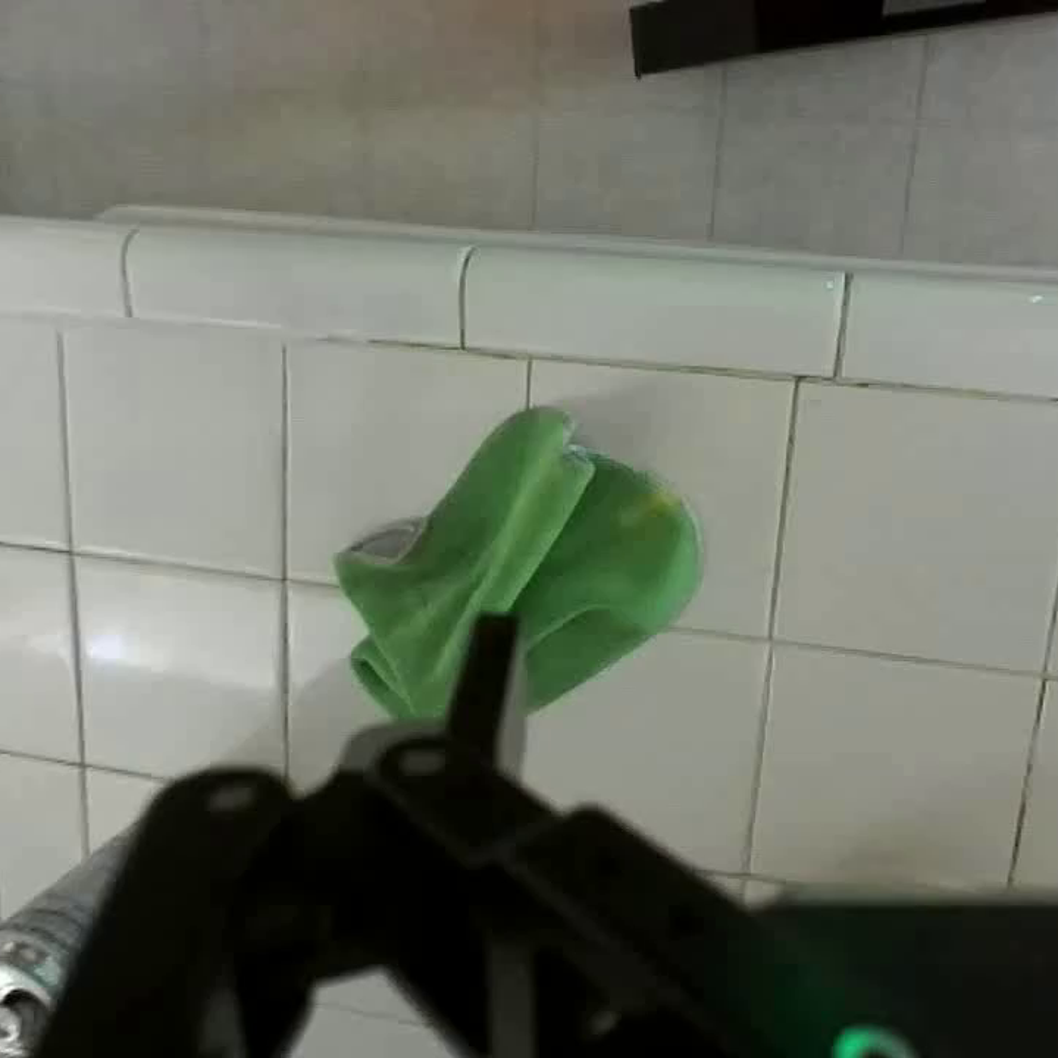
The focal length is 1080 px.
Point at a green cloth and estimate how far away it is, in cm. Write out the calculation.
Pixel: (554, 541)
Edge pixels: (372, 694), (645, 476)
Size in the image = √((645 − 372)² + (694 − 476)²) = 349 px
True size ≈ 15.7 cm
Distance from the camera = focal length × true size / size in the image = 1080 × 15.7 / 349 = 48.6 cm
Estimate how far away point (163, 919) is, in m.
0.091
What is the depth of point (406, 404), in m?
0.473
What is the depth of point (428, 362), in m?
0.466
